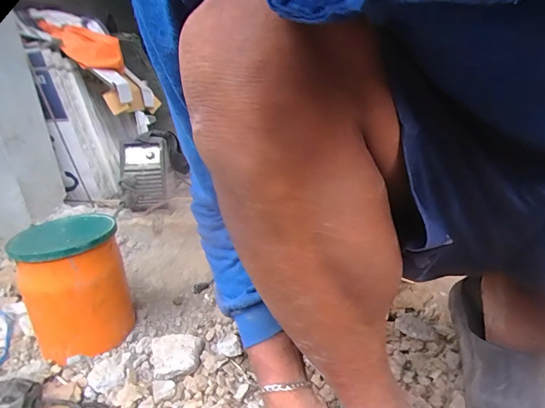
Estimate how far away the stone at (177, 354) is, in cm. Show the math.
Opposite edges: (150, 347), (203, 347)
Real size ≈ 8.7 cm
Size in the image = 203 - 150 = 53 px
Focal length ≈ 360 px
Depth = focal length * real size / size in the image = 360 * 8.7 / 53 = 59.1 cm
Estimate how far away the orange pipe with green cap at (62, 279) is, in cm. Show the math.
Opposite edges: (55, 219), (95, 356)
Real size ≈ 26.0 cm
Size in the image = sqrt((95 - 55)^2 + (356 - 219)^2) = 143 px
Depth = focal length * real size / size in the image = 360 * 26.0 / 143 = 65.5 cm
